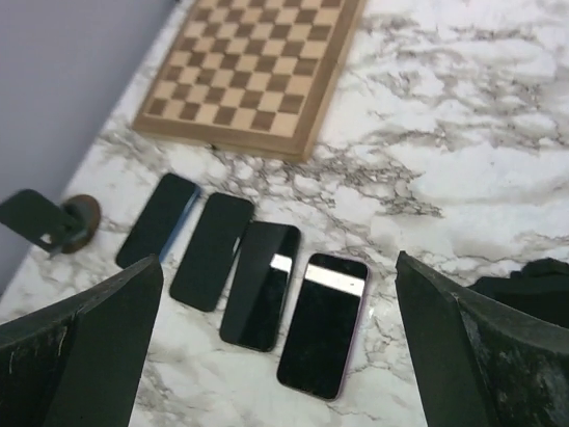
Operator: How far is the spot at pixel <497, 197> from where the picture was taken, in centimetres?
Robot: 42.6 centimetres
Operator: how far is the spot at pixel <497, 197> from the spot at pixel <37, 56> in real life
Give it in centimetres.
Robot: 65.6 centimetres
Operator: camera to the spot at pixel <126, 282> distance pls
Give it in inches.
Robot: 4.8 inches
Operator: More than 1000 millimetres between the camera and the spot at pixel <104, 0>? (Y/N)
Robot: N
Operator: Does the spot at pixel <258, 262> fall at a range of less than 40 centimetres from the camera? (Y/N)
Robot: N
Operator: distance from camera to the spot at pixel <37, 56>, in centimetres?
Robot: 60.7 centimetres
